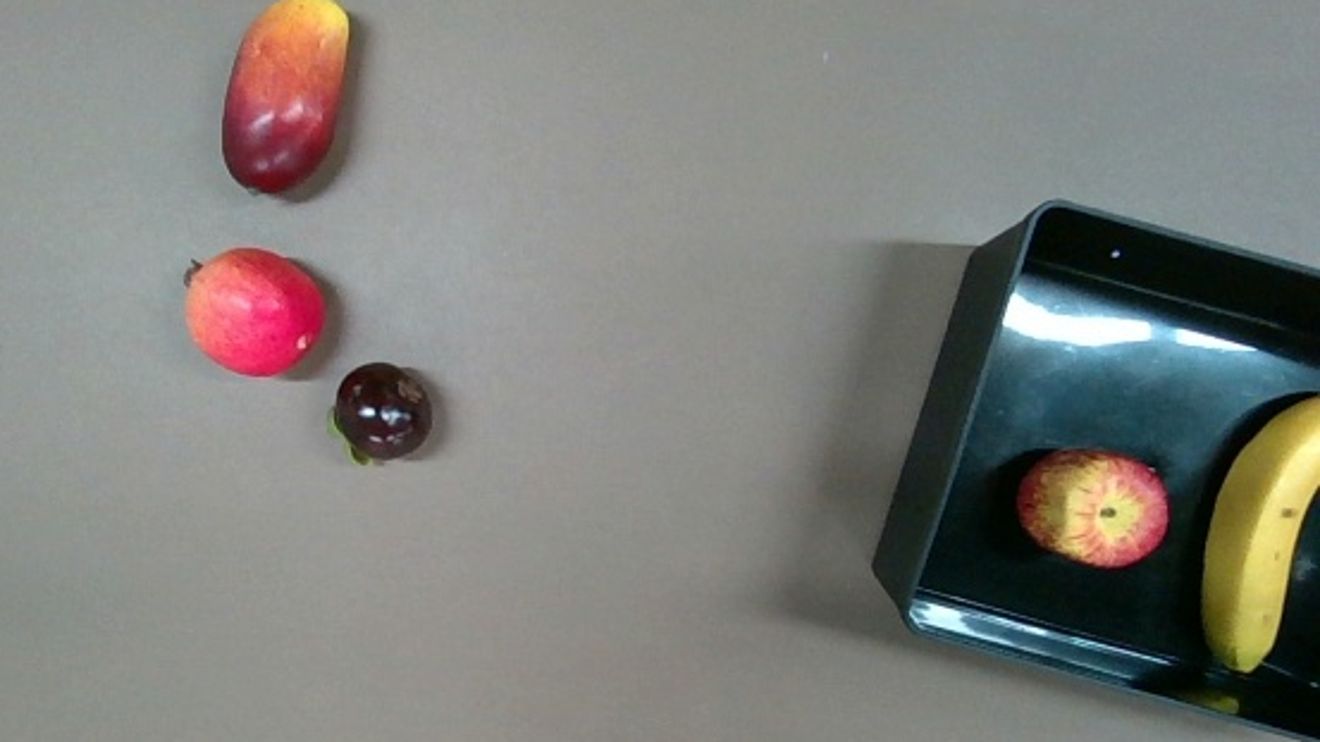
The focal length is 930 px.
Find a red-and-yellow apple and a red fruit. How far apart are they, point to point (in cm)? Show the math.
Red-and-yellow apple: pixel (1094, 506), depth ≈ 52.7 cm
Red fruit: pixel (256, 311), depth ≈ 54.3 cm
Offset in the image plane ≈ 49.8 cm
Depth offset = 54.3 - 52.7 = 1.6 cm
Total distance = sqrt(offset in the image plane^2 + depth offset^2) = sqrt(49.8^2 + 1.6^2) = 49.8 cm
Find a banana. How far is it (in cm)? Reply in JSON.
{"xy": [1268, 487], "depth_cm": 54.9}
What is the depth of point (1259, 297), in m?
0.535
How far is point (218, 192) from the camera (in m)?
0.599
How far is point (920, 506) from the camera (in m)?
0.538
